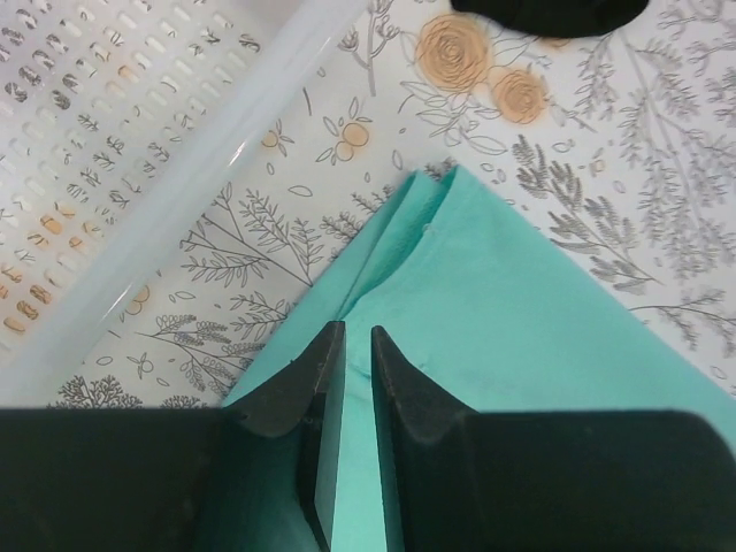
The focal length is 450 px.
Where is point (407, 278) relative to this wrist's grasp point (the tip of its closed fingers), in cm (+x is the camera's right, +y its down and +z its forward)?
(2.6, -1.9, 8.1)

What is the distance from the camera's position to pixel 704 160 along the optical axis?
0.245 m

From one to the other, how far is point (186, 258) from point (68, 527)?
0.663 ft

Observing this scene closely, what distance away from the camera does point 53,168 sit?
0.682 feet

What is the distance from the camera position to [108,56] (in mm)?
207

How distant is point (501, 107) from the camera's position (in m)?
0.230

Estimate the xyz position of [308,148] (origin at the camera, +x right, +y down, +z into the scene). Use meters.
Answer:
(-0.025, -0.064, 0.221)

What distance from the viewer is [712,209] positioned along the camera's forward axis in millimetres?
247

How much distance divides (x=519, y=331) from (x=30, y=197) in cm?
24.9

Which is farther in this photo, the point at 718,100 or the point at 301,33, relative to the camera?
the point at 718,100

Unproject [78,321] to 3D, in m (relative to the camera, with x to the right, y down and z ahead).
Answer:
(-0.134, 0.020, 0.214)

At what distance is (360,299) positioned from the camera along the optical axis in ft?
0.750

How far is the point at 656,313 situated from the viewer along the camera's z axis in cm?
24.7

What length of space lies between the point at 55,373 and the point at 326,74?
0.640 ft

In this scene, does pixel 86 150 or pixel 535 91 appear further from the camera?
pixel 535 91

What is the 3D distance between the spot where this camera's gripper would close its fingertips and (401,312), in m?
0.086

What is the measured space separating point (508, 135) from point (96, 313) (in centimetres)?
22.4

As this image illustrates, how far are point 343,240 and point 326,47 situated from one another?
0.095 metres

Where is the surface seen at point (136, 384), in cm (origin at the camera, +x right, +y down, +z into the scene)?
(-10.9, 5.1, 21.9)

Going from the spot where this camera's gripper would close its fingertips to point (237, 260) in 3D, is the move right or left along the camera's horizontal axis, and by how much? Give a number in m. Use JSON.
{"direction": "left", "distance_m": 0.058}

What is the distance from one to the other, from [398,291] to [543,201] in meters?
0.090

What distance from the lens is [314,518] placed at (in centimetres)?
7.7

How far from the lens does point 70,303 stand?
0.213 m

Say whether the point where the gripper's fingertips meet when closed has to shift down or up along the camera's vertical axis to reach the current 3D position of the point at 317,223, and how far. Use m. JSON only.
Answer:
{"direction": "up", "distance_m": 0.046}
